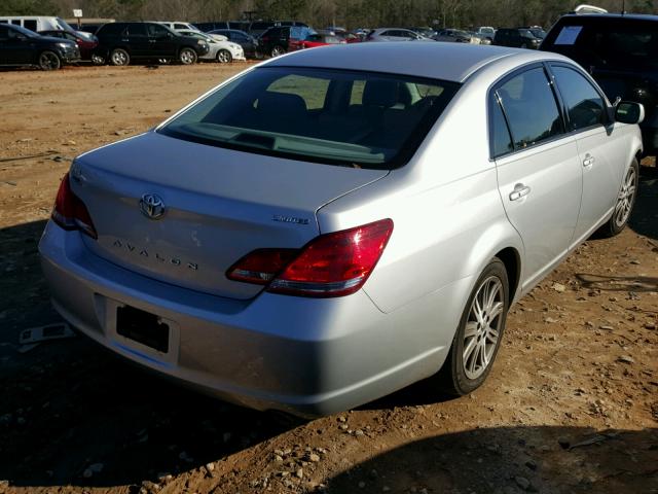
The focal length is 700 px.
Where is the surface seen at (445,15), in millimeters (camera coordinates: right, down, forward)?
(13101, -25913, 79125)

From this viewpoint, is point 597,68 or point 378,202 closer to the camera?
point 378,202

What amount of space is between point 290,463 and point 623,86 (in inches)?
244

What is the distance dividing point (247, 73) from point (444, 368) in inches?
82.1

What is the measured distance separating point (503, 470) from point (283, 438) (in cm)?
96

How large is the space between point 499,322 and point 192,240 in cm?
176

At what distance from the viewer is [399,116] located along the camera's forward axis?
3357 mm

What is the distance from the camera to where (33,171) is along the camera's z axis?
791 cm

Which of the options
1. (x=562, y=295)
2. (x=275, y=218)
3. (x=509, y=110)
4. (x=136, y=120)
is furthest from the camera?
(x=136, y=120)

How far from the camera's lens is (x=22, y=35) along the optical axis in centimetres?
2228

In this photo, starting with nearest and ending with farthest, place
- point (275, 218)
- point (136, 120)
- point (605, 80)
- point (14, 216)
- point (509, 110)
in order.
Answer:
point (275, 218), point (509, 110), point (14, 216), point (605, 80), point (136, 120)

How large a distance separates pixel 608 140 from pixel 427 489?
10.5 feet

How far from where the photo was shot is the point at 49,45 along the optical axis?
2247 cm

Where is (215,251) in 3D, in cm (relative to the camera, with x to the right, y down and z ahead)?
(-43, 2, 264)

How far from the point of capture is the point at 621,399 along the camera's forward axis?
11.7ft

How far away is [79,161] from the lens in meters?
3.22

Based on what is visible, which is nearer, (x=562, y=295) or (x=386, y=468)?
(x=386, y=468)

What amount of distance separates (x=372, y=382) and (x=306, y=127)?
1.33 metres

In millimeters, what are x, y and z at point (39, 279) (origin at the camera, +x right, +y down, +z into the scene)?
(-1952, 218, 4754)

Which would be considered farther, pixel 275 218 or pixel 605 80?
pixel 605 80

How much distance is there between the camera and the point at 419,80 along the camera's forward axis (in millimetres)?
3562

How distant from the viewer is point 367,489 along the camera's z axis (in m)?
2.83

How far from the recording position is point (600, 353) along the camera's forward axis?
4.04 meters
